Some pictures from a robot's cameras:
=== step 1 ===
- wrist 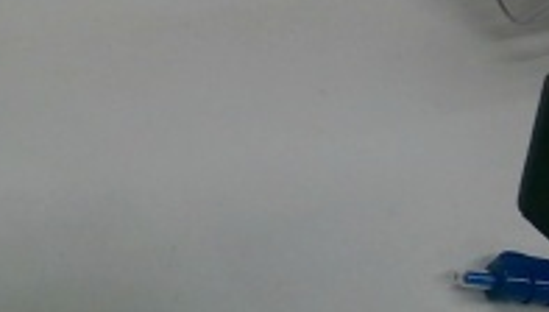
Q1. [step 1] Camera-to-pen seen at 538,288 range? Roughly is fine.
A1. roughly 0.21m

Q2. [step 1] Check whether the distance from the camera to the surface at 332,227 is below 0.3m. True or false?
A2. true

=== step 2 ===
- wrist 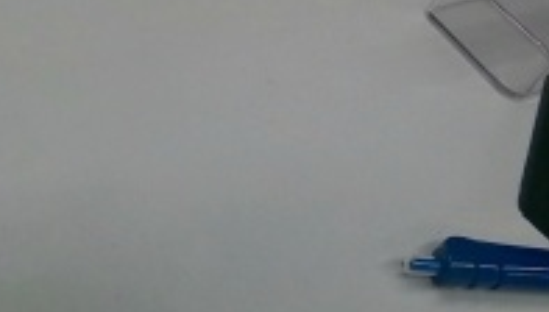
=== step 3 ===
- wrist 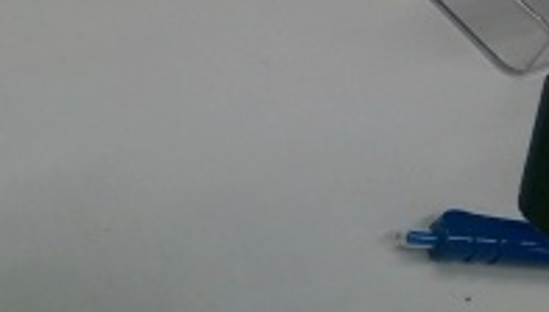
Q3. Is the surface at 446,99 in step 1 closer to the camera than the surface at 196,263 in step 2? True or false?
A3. false

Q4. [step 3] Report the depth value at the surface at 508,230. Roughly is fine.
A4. roughly 0.20m

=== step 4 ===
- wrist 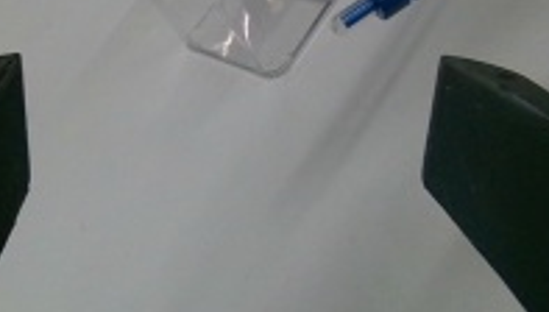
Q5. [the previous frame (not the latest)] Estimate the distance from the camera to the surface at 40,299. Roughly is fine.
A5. roughly 0.16m

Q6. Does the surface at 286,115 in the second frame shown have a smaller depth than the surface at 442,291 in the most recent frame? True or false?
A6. false

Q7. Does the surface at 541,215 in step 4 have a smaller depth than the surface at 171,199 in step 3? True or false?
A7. true

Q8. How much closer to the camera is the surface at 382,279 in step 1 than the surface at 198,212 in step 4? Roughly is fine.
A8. 0.04m

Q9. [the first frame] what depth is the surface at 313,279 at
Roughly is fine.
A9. roughly 0.19m

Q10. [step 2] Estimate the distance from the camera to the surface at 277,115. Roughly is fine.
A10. roughly 0.23m

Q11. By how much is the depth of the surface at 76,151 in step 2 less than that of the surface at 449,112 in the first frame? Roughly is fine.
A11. 0.06m

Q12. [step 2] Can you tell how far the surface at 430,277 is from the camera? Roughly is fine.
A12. roughly 0.20m

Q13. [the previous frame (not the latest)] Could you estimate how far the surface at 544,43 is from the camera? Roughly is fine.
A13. roughly 0.25m

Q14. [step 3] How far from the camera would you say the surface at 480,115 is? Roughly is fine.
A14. roughly 0.25m

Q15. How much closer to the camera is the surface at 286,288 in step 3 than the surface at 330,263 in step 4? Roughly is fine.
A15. 0.03m

